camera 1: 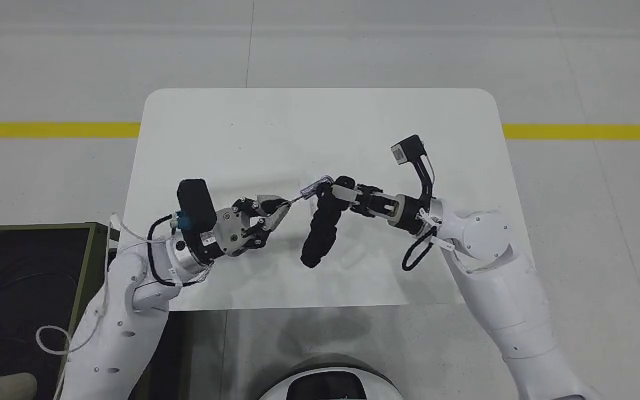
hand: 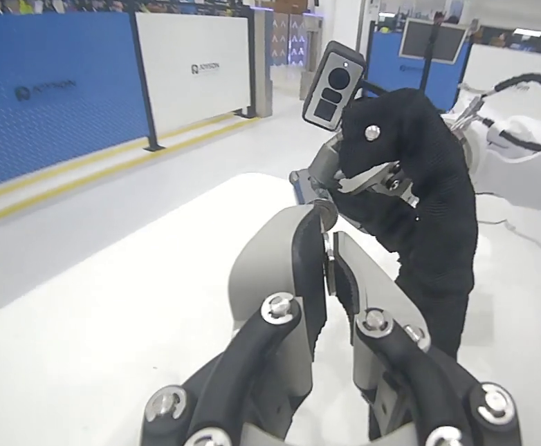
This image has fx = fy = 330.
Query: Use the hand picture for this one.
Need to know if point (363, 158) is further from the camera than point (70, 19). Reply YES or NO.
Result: NO
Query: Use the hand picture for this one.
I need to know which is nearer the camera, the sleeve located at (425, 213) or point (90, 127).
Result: the sleeve located at (425, 213)
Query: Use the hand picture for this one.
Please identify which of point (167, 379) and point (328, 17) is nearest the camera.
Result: point (167, 379)
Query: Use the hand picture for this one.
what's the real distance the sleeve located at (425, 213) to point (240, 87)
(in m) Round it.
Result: 3.8 meters
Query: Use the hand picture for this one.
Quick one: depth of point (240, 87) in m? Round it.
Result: 3.6 meters
